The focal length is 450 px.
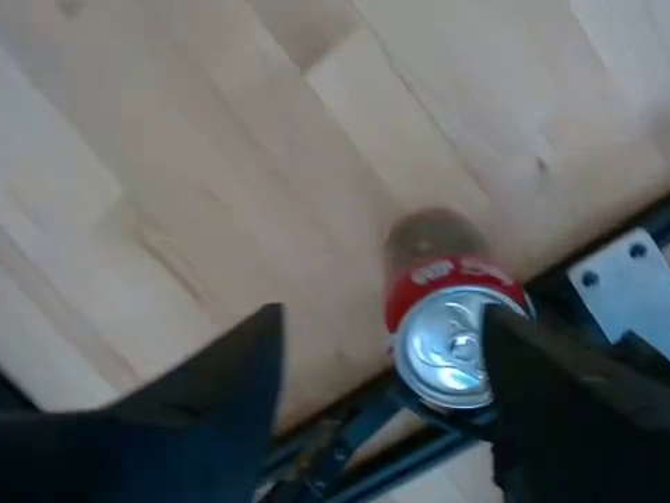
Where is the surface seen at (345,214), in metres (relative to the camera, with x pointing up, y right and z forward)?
(0.024, 0.007, 0.294)

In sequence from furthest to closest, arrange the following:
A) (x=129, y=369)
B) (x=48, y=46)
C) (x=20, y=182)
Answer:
1. (x=129, y=369)
2. (x=20, y=182)
3. (x=48, y=46)

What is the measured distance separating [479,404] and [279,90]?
0.680 ft

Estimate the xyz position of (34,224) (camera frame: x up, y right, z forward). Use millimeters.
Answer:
(19, -212, 323)

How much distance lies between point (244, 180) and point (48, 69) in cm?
14.2

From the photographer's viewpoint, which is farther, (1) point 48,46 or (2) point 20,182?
(2) point 20,182

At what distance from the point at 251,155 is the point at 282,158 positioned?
2.0cm

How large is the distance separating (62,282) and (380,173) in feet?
0.798

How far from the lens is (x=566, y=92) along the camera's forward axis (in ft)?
0.850

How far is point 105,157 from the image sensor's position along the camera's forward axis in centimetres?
30.3

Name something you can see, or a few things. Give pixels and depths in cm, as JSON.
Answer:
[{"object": "red can", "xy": [452, 336], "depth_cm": 18.1}]

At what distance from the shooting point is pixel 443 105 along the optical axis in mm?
269

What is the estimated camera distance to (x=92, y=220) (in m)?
0.317

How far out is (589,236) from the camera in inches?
11.03

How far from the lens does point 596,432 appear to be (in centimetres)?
6.5

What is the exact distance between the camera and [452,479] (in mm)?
330

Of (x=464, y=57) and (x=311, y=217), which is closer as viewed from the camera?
(x=464, y=57)

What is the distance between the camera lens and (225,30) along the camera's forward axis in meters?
0.271
